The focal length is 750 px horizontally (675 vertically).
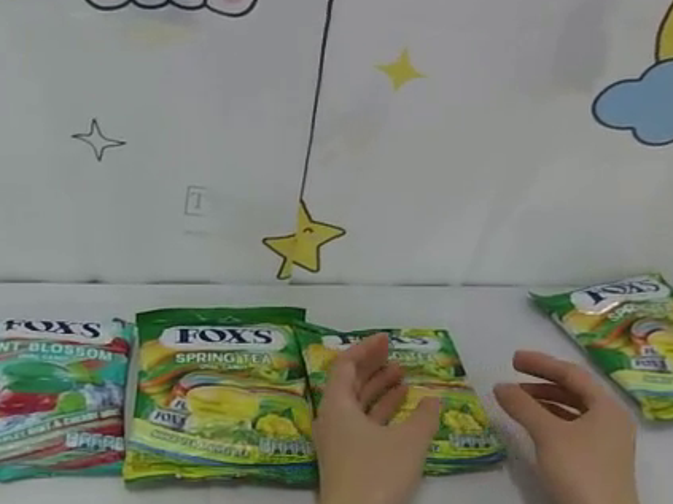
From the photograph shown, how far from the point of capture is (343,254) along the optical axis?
0.673 metres

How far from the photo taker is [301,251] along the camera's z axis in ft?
2.161

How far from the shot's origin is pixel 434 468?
0.523m

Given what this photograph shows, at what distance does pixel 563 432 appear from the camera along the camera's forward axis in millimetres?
487

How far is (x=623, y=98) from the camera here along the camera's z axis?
0.594 metres

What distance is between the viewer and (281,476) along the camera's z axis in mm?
495

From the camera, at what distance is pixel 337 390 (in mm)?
472

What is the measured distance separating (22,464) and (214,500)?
12.9cm

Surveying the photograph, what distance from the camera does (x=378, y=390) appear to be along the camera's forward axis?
53.0cm

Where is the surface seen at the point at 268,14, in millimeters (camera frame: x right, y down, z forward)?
(-47, -175, 509)

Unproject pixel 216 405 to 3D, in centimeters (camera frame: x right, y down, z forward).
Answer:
(-8.5, 12.0, 51.3)

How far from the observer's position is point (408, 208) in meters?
0.641

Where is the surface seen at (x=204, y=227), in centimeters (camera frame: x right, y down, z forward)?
(-11.1, -2.2, 61.8)
